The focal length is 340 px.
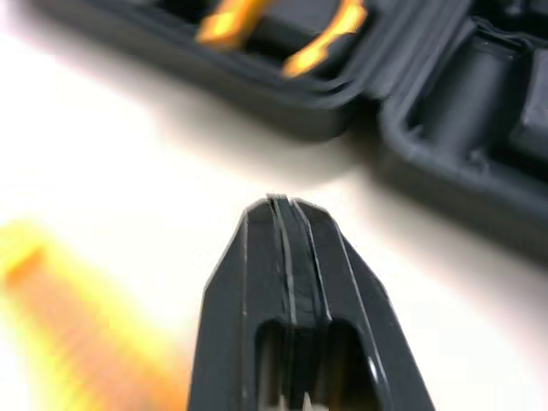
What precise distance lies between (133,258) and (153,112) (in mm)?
67

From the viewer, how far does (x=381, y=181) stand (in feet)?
0.41

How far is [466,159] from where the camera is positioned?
0.368 ft

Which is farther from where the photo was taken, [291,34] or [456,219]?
[291,34]

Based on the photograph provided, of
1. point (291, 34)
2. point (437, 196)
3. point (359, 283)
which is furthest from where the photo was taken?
point (291, 34)

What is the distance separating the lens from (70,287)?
0.385ft

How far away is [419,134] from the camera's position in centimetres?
11.6

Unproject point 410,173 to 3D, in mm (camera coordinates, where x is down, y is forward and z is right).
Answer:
(-11, 112, 45)

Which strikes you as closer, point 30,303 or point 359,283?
point 359,283

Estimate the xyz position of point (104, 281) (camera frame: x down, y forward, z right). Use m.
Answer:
(0.027, 0.119, -0.061)

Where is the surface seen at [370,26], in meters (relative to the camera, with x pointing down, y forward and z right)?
(-0.075, 0.139, 0.040)

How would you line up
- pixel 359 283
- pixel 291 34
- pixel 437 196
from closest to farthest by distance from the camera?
pixel 359 283
pixel 437 196
pixel 291 34

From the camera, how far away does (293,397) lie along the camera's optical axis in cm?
6.2

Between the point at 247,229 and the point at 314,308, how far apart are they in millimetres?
23

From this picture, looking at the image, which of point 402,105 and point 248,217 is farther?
point 402,105

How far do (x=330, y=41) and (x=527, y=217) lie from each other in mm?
94

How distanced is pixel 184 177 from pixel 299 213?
73 mm

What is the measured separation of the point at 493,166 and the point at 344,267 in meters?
0.09

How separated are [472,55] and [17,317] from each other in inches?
7.61

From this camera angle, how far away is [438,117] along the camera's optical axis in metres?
0.12

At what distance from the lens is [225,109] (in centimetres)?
14.8

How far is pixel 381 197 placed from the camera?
0.404ft

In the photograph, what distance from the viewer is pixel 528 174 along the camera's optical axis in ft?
0.38
